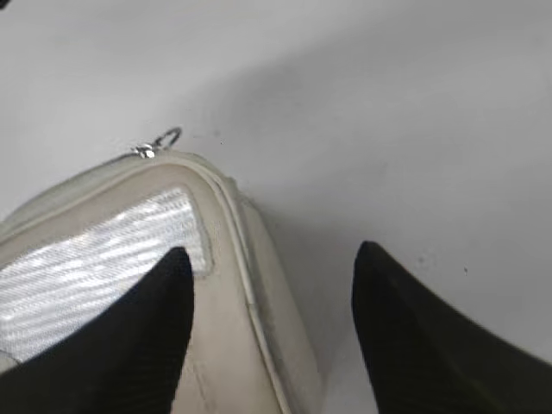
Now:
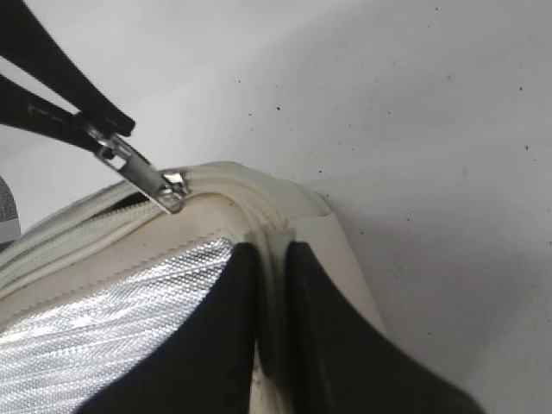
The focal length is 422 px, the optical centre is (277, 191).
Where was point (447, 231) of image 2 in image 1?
[334, 222]
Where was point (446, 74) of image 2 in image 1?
[334, 118]
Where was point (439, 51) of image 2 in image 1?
[330, 103]
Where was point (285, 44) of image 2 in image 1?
[226, 90]
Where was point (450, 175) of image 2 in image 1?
[337, 184]
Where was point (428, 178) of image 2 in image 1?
[323, 186]
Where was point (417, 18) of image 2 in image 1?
[316, 81]
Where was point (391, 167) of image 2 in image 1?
[298, 178]
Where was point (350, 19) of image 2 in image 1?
[273, 77]
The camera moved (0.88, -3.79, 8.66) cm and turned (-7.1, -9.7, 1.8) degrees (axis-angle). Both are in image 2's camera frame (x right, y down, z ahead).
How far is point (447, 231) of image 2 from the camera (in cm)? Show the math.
In image 1: (334, 222)
Lens distortion: small
Corrected for the turn = (334, 222) rotated by (7.1, 9.7, -1.8) degrees = (409, 167)
Shift in y = 167 - 231 = -64 px
Pixels from centre = 167 - 191 = -24 px
Depth = (focal length * move down - pixels from centre * move ahead) / shift = (422 * (-3.79) - (-24) * 8.66) / (-64) = (-1599.38 - (-207.84)) / (-64) = -1391.54 / (-64) = 21.7 cm
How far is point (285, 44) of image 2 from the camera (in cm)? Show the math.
In image 1: (226, 90)
Lens distortion: small
Corrected for the turn = (226, 90) rotated by (7.1, 9.7, -1.8) degrees = (293, 34)
Shift in y = 34 - 44 = -10 px
Pixels from centre = 34 - 191 = -157 px
Depth = (focal length * move down - pixels from centre * move ahead) / shift = (422 * (-3.79) - (-157) * 8.66) / (-10) = (-1599.38 - (-1359.62)) / (-10) = -239.76 / (-10) = 24.0 cm
